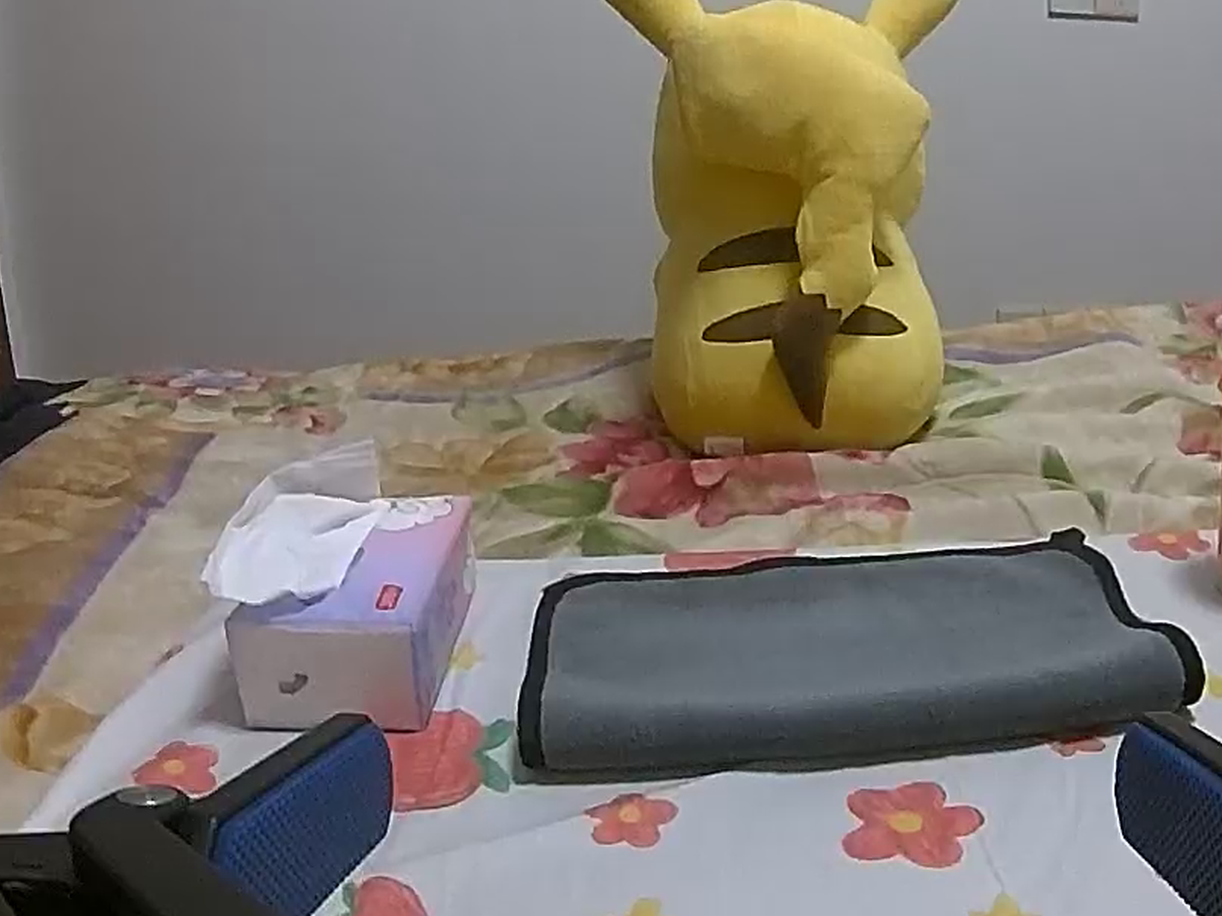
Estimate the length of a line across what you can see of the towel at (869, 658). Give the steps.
True size ~ 29.8 cm
Endpoints: (520, 689), (1185, 630)
Apparent size = sqrt((1185 - 520)**2 + (689 - 630)**2) = 668 px
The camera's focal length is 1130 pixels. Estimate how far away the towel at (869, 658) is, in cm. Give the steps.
Distance from the camera = focal length * true size / apparent size = 1130 * 29.8 / 668 = 50.4 cm
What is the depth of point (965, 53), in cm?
176.7
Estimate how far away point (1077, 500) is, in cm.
76.6
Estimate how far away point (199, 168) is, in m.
1.686
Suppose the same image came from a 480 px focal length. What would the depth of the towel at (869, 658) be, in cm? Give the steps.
Distance from the camera = focal length * true size / apparent size = 480 * 29.8 / 668 = 21.4 cm
